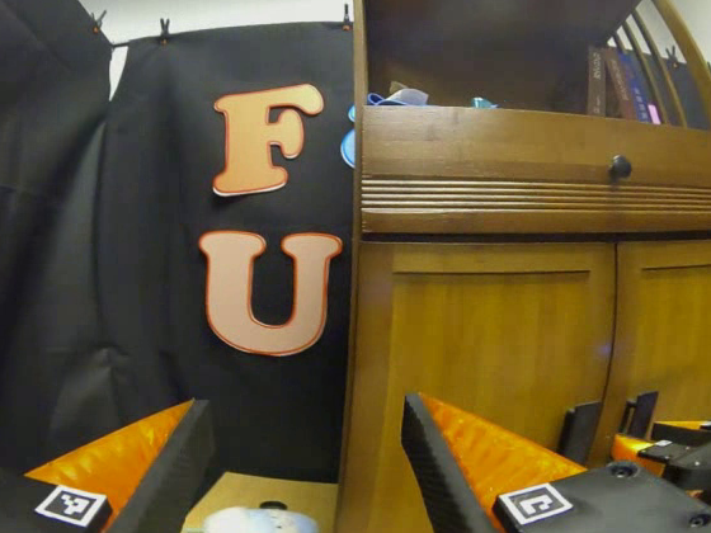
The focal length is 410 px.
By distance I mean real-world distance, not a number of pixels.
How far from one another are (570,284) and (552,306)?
1.30 inches

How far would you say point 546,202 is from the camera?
15.14 inches

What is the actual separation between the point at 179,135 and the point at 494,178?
33.50 inches

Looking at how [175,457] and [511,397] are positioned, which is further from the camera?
[511,397]

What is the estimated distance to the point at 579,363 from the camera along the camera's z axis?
38.7 centimetres

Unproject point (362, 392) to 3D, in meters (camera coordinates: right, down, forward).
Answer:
(0.010, 0.143, 0.388)

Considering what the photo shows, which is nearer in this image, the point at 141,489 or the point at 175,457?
the point at 141,489

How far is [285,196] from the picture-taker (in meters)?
0.900

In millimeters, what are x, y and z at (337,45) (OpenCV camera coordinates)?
(-33, -687, 965)

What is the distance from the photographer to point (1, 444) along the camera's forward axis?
0.489 m

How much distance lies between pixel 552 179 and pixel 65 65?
1095mm

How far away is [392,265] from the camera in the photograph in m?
0.394

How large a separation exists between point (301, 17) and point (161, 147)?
63.9cm

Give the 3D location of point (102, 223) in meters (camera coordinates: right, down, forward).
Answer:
(-0.649, -0.110, 0.896)

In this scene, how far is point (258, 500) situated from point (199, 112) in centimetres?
113.3

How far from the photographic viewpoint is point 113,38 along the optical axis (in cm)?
106.3

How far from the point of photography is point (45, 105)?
0.662 metres

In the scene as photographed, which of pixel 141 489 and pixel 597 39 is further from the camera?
pixel 597 39

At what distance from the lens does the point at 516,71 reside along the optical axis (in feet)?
2.733

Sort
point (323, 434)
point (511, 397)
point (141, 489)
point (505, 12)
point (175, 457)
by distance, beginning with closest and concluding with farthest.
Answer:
1. point (141, 489)
2. point (175, 457)
3. point (511, 397)
4. point (505, 12)
5. point (323, 434)

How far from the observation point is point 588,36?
0.692 metres

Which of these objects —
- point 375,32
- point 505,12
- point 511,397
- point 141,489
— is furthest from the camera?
point 375,32

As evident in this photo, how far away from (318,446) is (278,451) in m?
0.102
